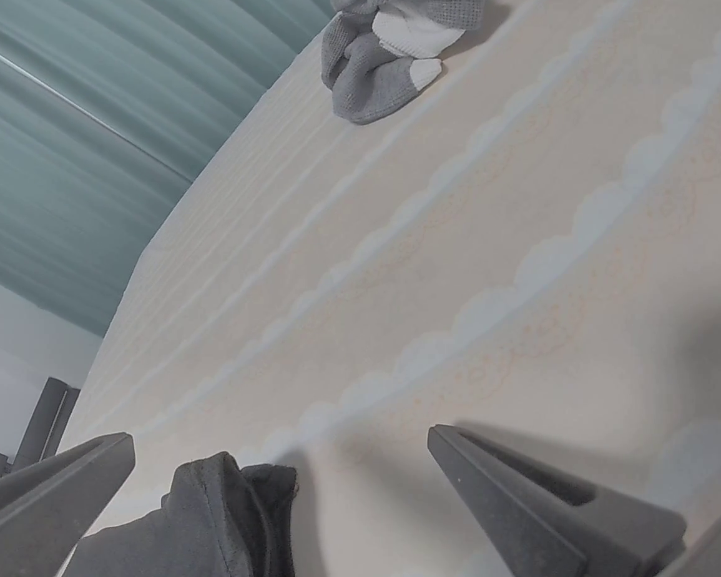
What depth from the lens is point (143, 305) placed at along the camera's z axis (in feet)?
1.900

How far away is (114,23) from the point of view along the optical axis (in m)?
0.814

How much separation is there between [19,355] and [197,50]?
222.5cm

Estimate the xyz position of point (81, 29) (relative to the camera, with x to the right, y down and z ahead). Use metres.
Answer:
(-1.083, -1.107, 0.766)

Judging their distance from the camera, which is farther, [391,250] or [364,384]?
[391,250]

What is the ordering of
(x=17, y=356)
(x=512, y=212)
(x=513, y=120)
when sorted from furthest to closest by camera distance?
(x=17, y=356) > (x=513, y=120) > (x=512, y=212)

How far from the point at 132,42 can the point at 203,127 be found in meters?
0.502

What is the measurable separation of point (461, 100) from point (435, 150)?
44 millimetres

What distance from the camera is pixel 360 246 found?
0.190 metres

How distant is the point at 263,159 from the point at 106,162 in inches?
53.59

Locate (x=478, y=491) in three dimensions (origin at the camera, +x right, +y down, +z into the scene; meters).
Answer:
(0.032, 0.050, 0.074)

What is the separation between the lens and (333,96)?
29.0 centimetres

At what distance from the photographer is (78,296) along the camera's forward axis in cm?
167.0

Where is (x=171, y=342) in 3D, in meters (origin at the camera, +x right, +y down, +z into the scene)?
(-0.219, 0.067, 0.337)

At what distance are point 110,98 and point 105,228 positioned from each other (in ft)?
2.459

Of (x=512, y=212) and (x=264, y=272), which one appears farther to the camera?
(x=264, y=272)

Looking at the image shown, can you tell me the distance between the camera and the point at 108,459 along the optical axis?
6.2 centimetres

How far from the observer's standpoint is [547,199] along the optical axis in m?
0.124

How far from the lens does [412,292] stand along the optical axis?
0.149m

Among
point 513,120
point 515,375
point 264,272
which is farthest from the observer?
point 264,272

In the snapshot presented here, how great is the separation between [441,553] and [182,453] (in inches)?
7.98

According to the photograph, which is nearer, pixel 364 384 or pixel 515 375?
pixel 515 375

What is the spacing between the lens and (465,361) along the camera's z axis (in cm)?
11.8
